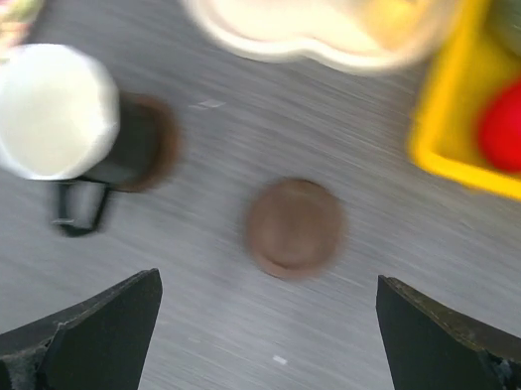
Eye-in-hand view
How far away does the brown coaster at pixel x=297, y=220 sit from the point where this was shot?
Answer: 34.5 centimetres
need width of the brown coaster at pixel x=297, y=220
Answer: 8.4 centimetres
